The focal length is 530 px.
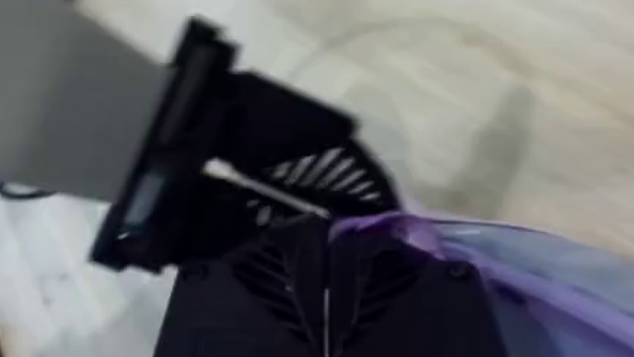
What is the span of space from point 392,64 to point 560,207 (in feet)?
0.49

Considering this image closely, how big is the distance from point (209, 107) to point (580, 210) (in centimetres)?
19.5

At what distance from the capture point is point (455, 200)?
309 mm

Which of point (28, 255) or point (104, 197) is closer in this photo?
point (104, 197)

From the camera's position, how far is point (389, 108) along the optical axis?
355mm

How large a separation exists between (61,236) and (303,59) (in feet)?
0.88

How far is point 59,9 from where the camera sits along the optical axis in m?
0.14

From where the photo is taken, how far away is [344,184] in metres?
0.23

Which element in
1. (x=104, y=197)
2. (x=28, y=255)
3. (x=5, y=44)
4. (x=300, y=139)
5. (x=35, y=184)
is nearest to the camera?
(x=5, y=44)

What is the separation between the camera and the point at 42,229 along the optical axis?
1.623 feet

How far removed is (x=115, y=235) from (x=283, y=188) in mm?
70

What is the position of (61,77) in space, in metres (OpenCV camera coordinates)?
(-0.070, -0.028, 0.148)

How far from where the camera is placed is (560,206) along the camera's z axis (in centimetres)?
27.9

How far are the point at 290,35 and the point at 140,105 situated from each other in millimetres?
265

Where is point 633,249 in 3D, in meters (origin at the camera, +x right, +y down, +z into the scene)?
(0.153, 0.035, 0.255)

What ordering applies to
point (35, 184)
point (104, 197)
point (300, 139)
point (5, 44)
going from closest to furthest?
point (5, 44) → point (35, 184) → point (104, 197) → point (300, 139)

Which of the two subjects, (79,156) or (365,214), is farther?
(365,214)

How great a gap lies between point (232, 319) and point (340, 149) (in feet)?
0.36

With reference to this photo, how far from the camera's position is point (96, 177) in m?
0.18

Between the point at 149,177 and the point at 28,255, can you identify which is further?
the point at 28,255

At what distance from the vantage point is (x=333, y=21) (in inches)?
16.19

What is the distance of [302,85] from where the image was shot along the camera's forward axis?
40.2cm

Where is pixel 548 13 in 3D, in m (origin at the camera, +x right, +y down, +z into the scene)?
(0.141, -0.100, 0.324)
